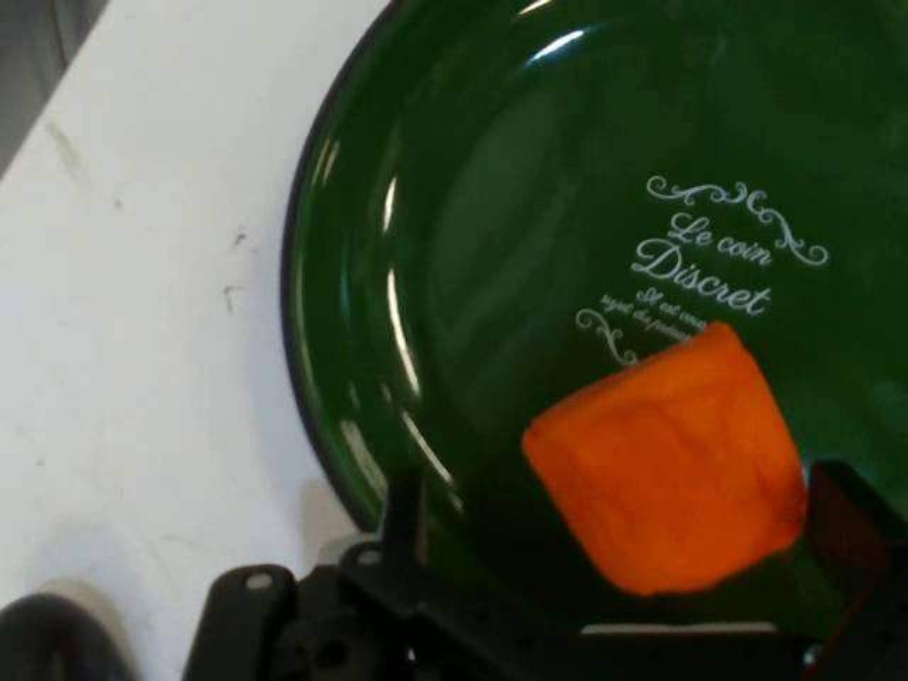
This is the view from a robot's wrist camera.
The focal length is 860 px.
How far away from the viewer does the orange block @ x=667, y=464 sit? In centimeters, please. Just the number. 18.9
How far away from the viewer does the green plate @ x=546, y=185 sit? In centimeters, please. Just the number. 26.0
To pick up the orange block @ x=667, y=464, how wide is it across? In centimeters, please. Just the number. 5.5
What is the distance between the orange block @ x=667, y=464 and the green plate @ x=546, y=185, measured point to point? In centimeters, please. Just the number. 10.5
